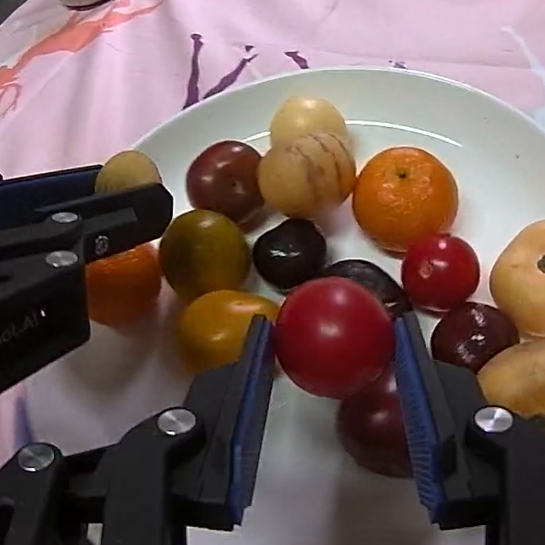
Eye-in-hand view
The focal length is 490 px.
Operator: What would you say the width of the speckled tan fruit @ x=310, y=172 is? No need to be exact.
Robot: 4cm wide.
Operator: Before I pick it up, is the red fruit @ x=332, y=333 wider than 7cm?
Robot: No
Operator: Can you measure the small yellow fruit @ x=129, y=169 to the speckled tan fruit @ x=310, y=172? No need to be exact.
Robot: Estimated: 7cm.
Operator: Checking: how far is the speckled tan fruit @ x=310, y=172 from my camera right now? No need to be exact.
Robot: The depth is 19cm.
